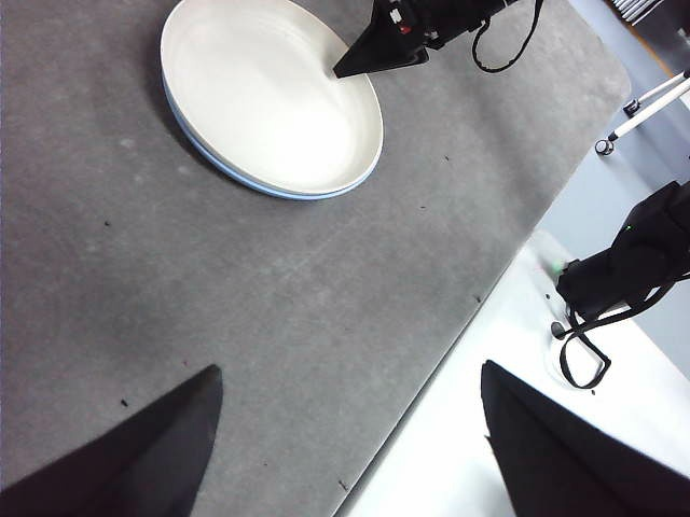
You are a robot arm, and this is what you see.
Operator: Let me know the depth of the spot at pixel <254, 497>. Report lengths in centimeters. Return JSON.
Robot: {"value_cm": 32.2}
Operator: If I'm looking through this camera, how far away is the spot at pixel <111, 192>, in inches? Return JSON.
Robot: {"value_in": 13.8}
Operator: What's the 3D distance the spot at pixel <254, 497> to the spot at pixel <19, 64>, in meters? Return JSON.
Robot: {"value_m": 0.348}
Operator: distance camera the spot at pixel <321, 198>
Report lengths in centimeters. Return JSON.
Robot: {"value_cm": 42.6}
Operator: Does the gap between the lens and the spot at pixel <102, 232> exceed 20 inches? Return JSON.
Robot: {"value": false}
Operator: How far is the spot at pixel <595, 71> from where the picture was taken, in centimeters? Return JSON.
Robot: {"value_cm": 78.6}
